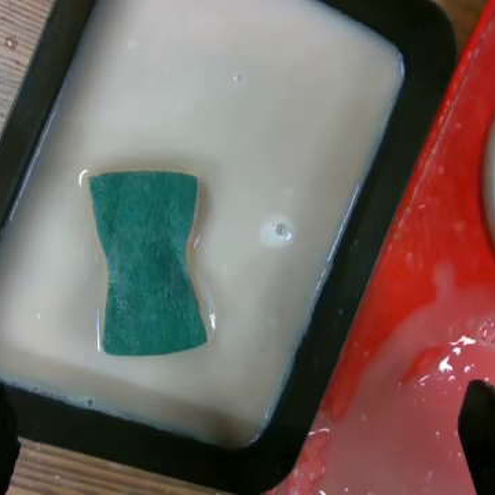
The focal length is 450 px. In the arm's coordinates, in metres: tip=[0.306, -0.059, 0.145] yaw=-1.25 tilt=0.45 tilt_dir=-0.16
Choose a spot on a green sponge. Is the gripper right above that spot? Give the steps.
Green sponge: at (150, 261)
Going straight down, the gripper lands at: (176, 297)
Gap right in the picture ≈ -0.014 m
Gap up in the picture ≈ 0.019 m
Picture right, in the arm's axes = (cos(yaw), sin(yaw)) = (cos(-1.25), sin(-1.25)) = (0.315, -0.949)
Picture up, in the arm's axes = (-sin(yaw), cos(yaw)) = (0.949, 0.315)
Move = gap right × picture right + gap up × picture up = -0.014 × (0.315, -0.949) + 0.019 × (0.949, 0.315) = (0.014, 0.019) m
Target = tip + move = (0.306, -0.059) + (0.014, 0.019) = (0.320, -0.040) m
Distance to move = √(0.014² + 0.019²) = 0.024 m
Lined up (within 0.02 m)? 0.024 ≥ 0.02, so no
